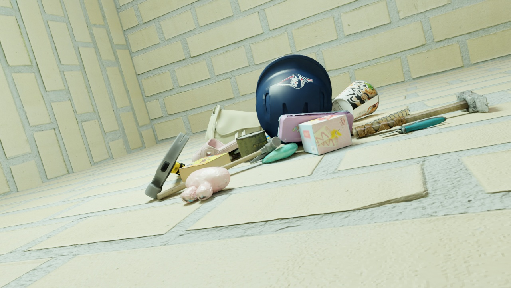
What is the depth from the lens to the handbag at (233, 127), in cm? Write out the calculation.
Edge pixels: (206, 128), (261, 128)
Real span parallel to the image plane: about 21.3 cm
Span in pixels = 261 - 206 = 55 px
Focal length: about 370 px
Distance = focal length * real span / span in pixels = 370 * 21.3 / 55 = 143.3 cm
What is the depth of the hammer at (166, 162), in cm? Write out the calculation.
Edge pixels: (184, 134), (149, 196)
Real span parallel to the image plane: about 20.0 cm
Span in pixels = sqrt((184 - 149)^2 + (196 - 134)^2) = 71 px
Distance = focal length * real span / span in pixels = 370 * 20.0 / 71 = 104.2 cm
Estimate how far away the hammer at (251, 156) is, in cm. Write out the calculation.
Edge pixels: (157, 199), (280, 140)
Real span parallel to the image plane: about 34.2 cm
Span in pixels = sqrt((280 - 157)^2 + (199 - 140)^2) = 136 px
Distance = focal length * real span / span in pixels = 370 * 34.2 / 136 = 93.0 cm
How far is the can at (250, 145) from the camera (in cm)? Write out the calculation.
Edge pixels: (238, 149), (269, 136)
Real span parallel to the image plane: about 9.8 cm
Span in pixels = sqrt((269 - 238)^2 + (149 - 136)^2) = 34 px
Distance = focal length * real span / span in pixels = 370 * 9.8 / 34 = 106.6 cm
